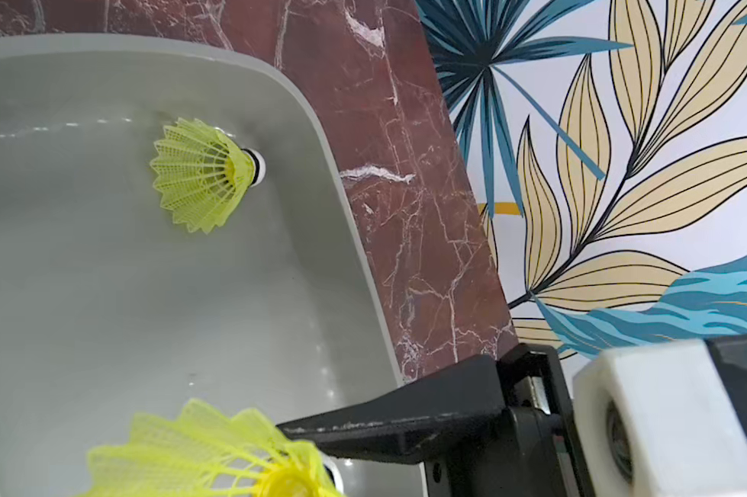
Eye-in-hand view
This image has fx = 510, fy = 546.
Q1. gripper aperture needed for the neon yellow-green plastic shuttlecock near x=207, y=172? Answer in a sentence.
A1. In reality, the neon yellow-green plastic shuttlecock near x=207, y=172 is 6.2 cm wide.

Q2. depth from camera for the neon yellow-green plastic shuttlecock near x=207, y=172
Answer in a sentence.
A2. The neon yellow-green plastic shuttlecock near x=207, y=172 has a depth from the camera of 33.3 cm.

